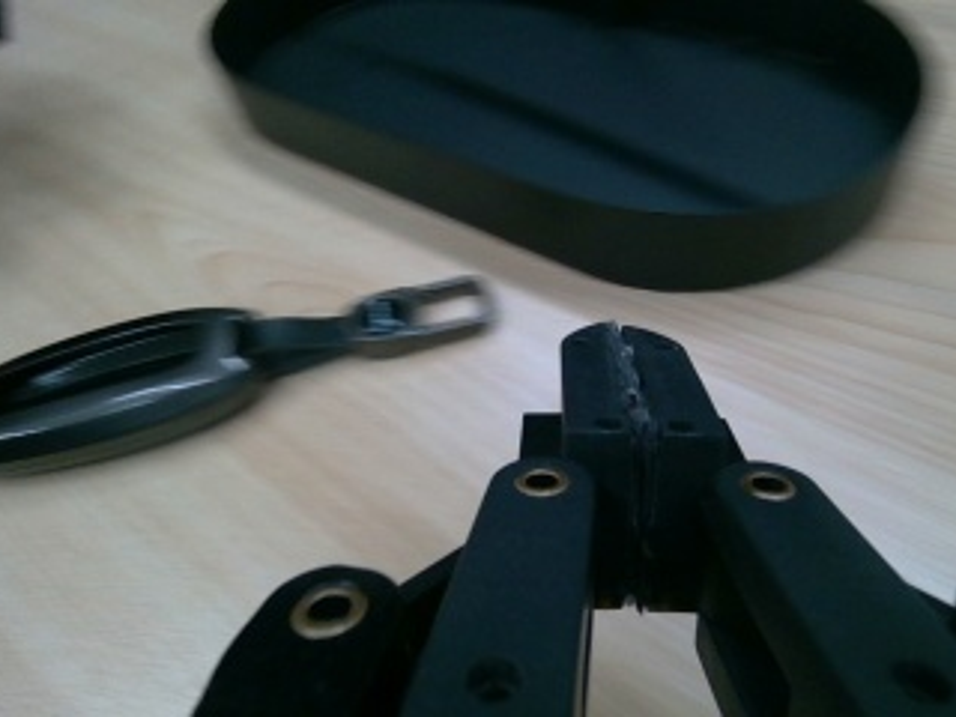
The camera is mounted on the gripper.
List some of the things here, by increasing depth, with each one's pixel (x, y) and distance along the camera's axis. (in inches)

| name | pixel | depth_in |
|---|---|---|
| black plastic part | [512, 628] | 2.5 |
| black plastic part | [389, 324] | 7.4 |
| black plastic part | [676, 144] | 9.4 |

